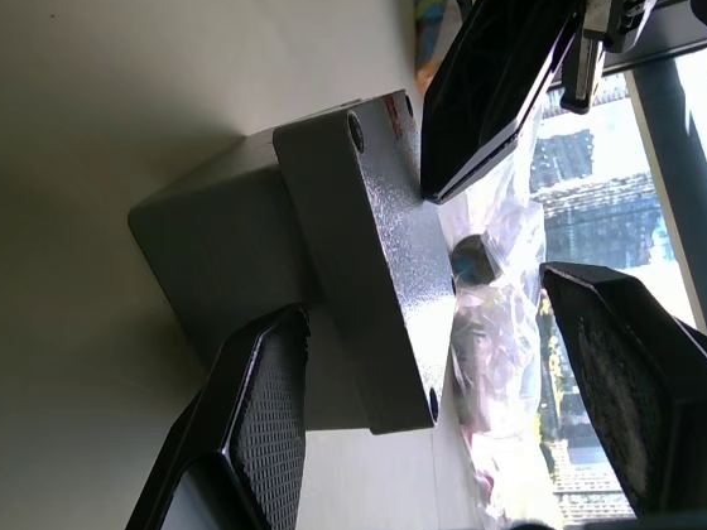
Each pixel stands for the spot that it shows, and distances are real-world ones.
pixel <402, 196> to pixel <244, 449> dist:
6.9cm
range pixel <134, 53> to pixel <607, 29>:
13.1cm
pixel <134, 53> camera depth:
10.8cm
